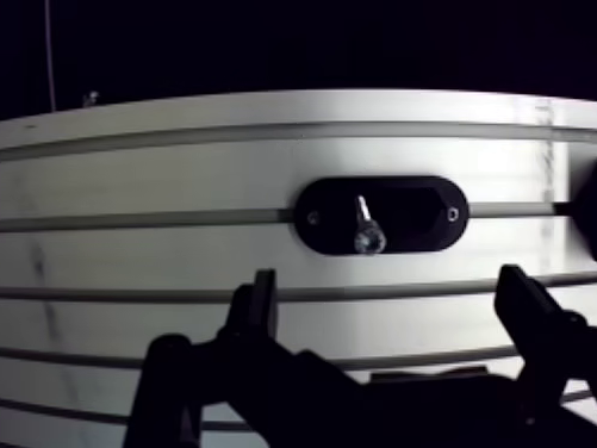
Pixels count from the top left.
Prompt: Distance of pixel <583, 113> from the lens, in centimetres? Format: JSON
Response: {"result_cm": 25.6}

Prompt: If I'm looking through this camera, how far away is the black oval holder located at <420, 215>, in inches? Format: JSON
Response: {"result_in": 10.2}

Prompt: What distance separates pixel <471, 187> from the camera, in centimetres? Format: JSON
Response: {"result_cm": 26.7}

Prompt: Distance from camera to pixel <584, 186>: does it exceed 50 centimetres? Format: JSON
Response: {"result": false}

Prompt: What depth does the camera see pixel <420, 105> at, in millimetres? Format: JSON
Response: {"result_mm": 259}

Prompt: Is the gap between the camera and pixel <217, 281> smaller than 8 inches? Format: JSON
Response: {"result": false}

